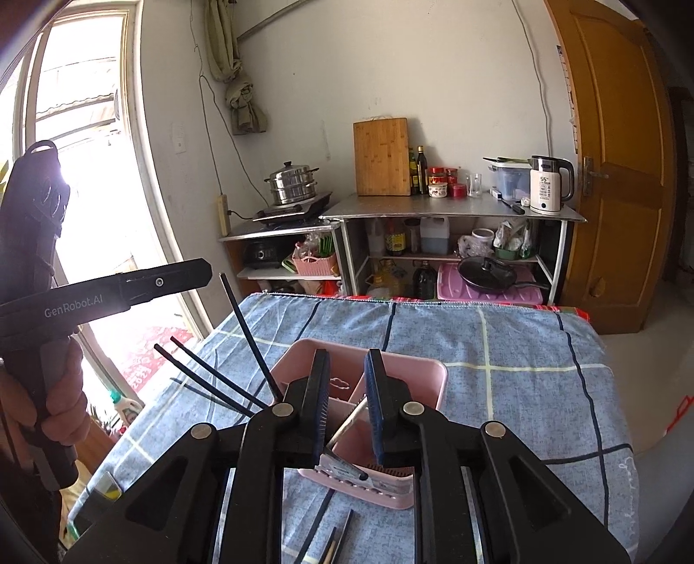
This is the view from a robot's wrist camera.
Input: Next: pixel (420, 122) or the pink utensil holder near (434, 378), which is closer to the camera?
Output: pink utensil holder near (434, 378)
Input: Next: pixel (394, 316) or the cloth near (521, 391), which is closer to the camera?
Output: cloth near (521, 391)
Input: Next: pixel (386, 146) or pixel (420, 395), which is closer to the camera?
Output: pixel (420, 395)
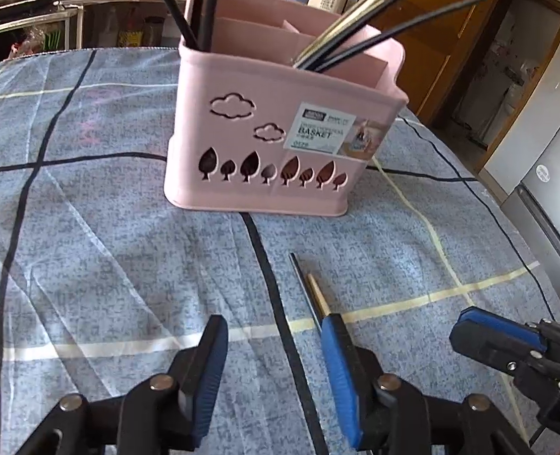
Input: Next: the blue checked cloth near (76, 249) or pixel (142, 412), which is closer to the camera?
Output: pixel (142, 412)
Input: Next: pixel (196, 309) or the pink utensil basket near (278, 138), which is closer to the camera?
Output: pixel (196, 309)
Input: Next: pixel (249, 51) or pixel (128, 36), which is closer to the camera?
Output: pixel (249, 51)
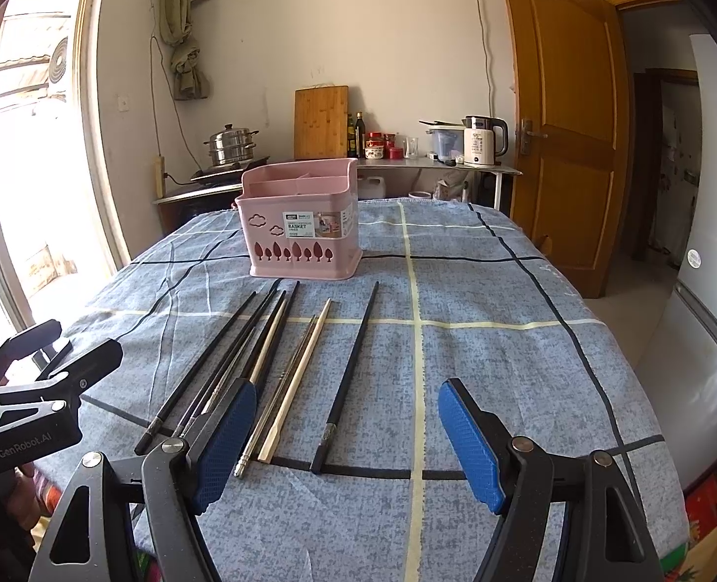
Input: Next: pixel (362, 134) or pixel (442, 364), which is closer to the camera?
Output: pixel (442, 364)
Input: Next: the blue checked cloth near (495, 369) or the brown door near (569, 122), which is closer to the camera?
Output: blue checked cloth
Input: Next: pixel (307, 233) or pixel (499, 197), which is closer to the camera?
Output: pixel (307, 233)
